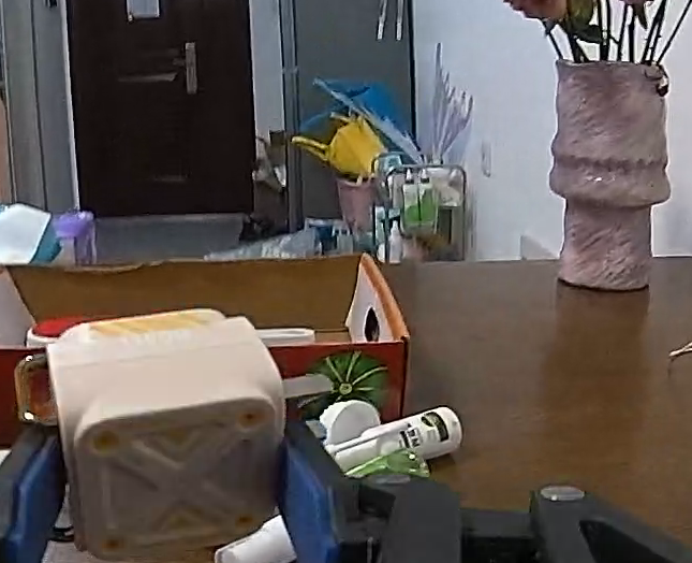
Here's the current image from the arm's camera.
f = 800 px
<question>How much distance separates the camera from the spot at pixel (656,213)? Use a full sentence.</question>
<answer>Along the camera's viewing axis, the spot at pixel (656,213) is 1152 mm out.</answer>
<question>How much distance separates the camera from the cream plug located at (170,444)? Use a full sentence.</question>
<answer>Along the camera's viewing axis, the cream plug located at (170,444) is 123 mm out.</answer>
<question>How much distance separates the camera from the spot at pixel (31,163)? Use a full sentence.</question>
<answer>Along the camera's viewing axis, the spot at pixel (31,163) is 4292 mm out.</answer>
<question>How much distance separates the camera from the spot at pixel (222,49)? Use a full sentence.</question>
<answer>Along the camera's viewing axis, the spot at pixel (222,49) is 4929 mm out.</answer>
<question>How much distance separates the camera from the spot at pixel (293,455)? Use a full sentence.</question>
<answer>Along the camera's viewing axis, the spot at pixel (293,455) is 123 mm out.</answer>
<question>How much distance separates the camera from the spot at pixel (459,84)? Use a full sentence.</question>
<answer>Along the camera's viewing axis, the spot at pixel (459,84) is 2497 mm out.</answer>
